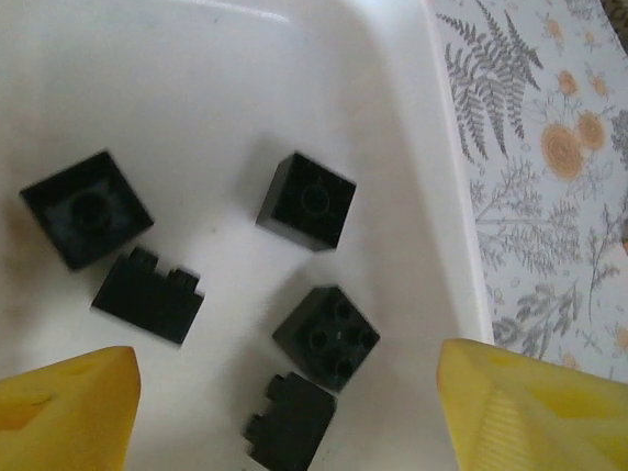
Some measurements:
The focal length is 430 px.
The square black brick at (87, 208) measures 3.0 cm across.
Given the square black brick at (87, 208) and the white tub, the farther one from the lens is the white tub.
